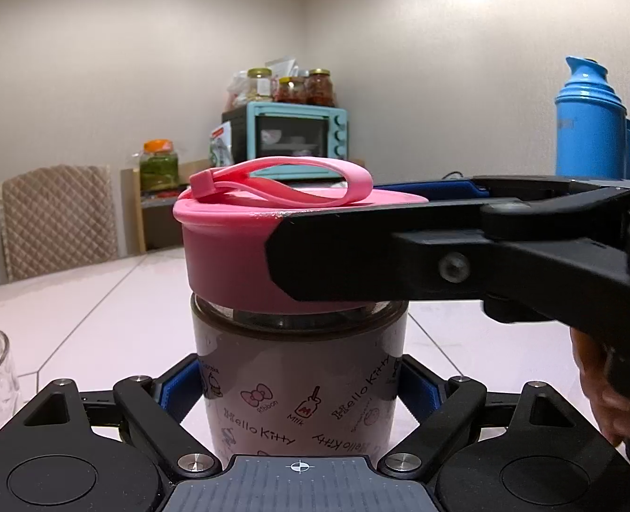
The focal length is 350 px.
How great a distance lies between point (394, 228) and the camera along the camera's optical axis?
0.069 meters

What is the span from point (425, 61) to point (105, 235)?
123.9cm

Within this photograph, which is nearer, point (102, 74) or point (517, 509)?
point (517, 509)

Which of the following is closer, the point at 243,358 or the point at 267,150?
the point at 243,358

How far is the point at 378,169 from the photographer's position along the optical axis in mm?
1315

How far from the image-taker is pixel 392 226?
0.069 m

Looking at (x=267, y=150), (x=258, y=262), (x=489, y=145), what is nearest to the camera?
(x=258, y=262)

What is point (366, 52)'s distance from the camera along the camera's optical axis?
1.231m

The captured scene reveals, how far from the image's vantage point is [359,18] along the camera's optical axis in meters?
1.206

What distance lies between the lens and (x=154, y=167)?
1.092 m

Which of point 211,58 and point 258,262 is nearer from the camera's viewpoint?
point 258,262

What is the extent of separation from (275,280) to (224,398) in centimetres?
4.8

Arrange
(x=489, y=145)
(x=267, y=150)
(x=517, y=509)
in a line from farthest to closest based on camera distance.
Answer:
(x=267, y=150), (x=489, y=145), (x=517, y=509)

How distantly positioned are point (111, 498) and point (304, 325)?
5.9 centimetres

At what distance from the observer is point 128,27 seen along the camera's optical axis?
3.298 ft

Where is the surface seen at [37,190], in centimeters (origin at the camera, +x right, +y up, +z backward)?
(-88.2, 22.7, -85.8)

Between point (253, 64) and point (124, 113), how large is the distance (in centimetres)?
59.1

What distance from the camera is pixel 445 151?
1075mm

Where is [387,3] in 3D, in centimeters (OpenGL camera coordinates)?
(29.2, 98.3, -108.6)

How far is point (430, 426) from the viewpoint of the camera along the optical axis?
0.239 ft

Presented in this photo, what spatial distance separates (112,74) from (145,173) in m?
0.435

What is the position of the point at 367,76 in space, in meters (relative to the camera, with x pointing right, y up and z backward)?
(0.212, 0.708, -1.255)

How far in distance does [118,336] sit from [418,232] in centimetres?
31.4
